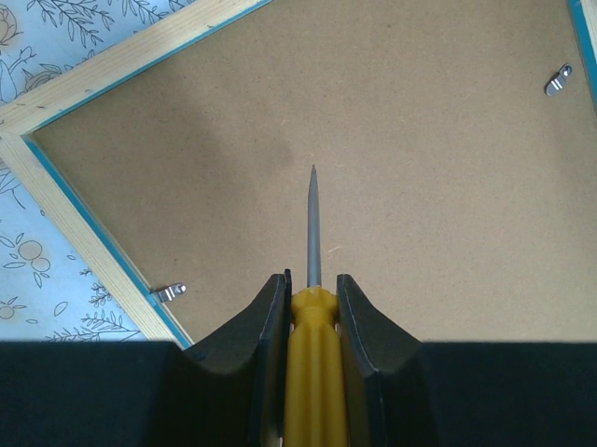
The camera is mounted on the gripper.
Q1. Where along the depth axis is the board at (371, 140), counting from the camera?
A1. Looks like 242 mm.

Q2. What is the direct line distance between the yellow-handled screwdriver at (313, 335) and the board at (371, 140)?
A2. I get 164 mm.

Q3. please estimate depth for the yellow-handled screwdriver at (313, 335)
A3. Maybe 105 mm.

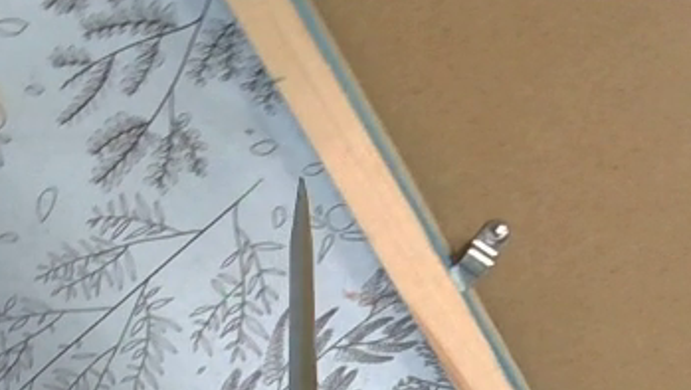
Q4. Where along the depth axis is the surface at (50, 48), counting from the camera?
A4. Looks like 239 mm.

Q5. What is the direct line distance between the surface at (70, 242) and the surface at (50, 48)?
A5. I get 57 mm.

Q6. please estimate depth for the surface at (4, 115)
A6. Maybe 246 mm.

